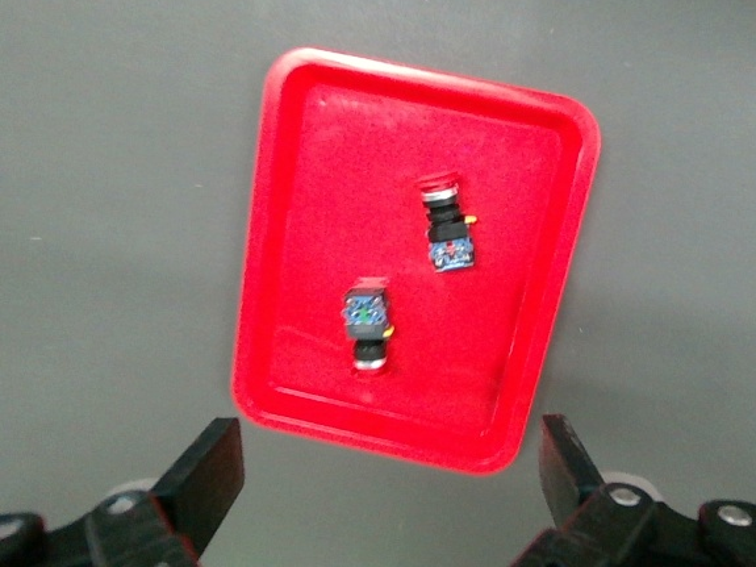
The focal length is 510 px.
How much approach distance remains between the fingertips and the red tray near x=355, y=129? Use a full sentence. Depth-wise, along the approach, the red tray near x=355, y=129 lies in front of the fingers by 27.9 cm.
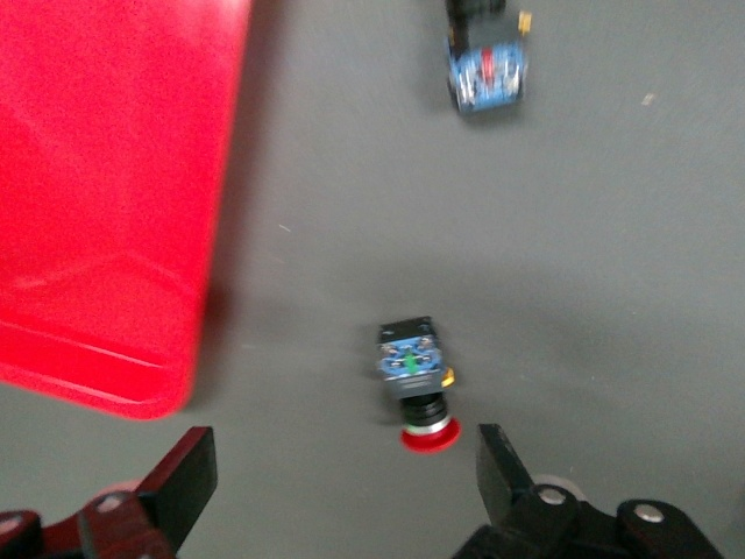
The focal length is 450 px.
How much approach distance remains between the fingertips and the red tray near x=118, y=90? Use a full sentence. Depth-wise, along the approach, the red tray near x=118, y=90 lies in front of the fingers by 10.4 cm.
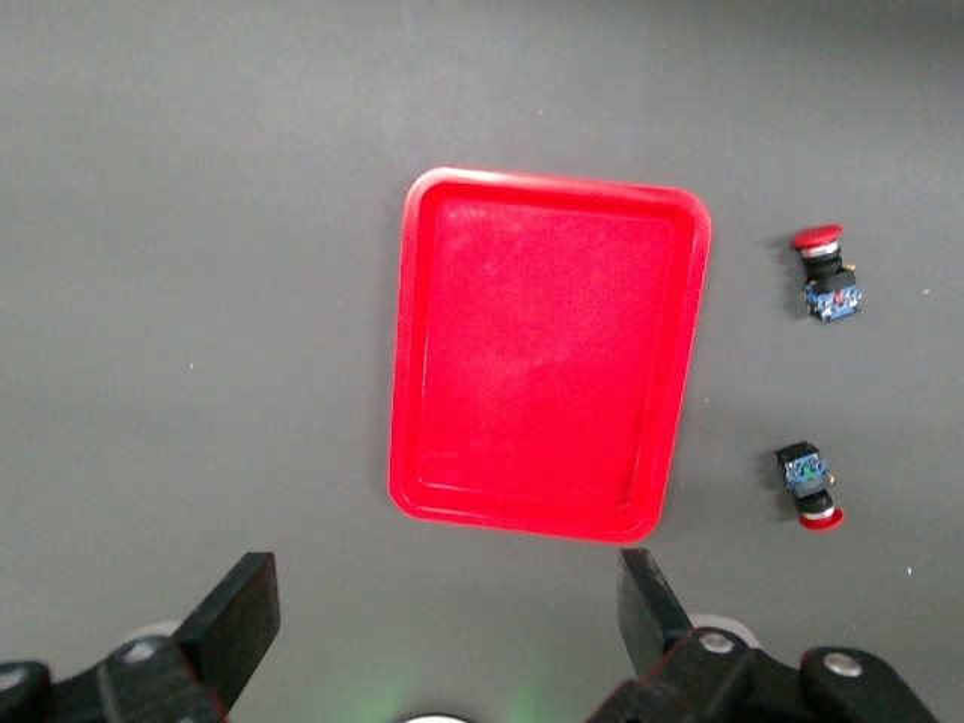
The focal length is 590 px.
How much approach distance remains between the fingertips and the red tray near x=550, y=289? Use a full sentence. Depth-wise, along the approach, the red tray near x=550, y=289 lies in front of the fingers by 38.5 cm.
